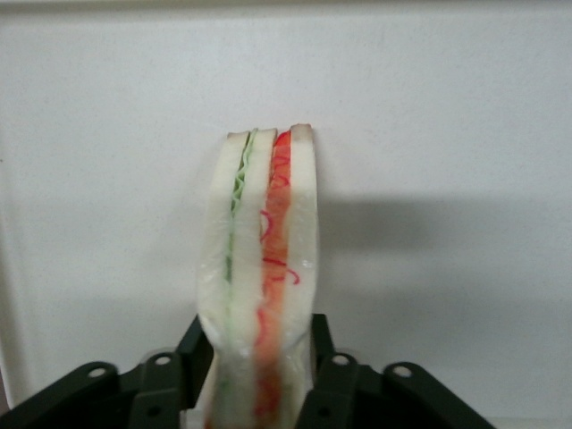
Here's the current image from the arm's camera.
Question: does the sandwich fall within 90 mm of gripper tips
Answer: Yes

